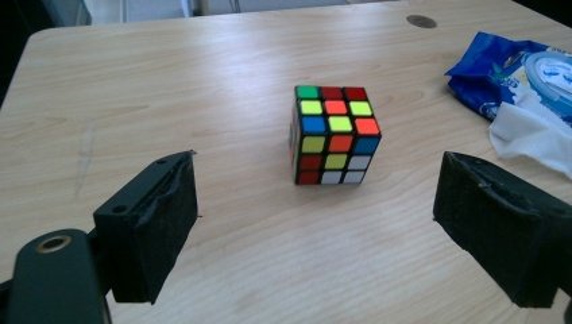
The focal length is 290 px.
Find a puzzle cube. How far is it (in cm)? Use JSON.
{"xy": [335, 128], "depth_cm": 20.0}
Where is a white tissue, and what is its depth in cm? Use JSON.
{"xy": [529, 131], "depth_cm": 26.4}
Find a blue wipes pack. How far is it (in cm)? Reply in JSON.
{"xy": [507, 70], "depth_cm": 32.0}
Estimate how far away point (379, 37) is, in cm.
42.1
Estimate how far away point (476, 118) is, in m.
0.311
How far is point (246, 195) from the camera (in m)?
0.225
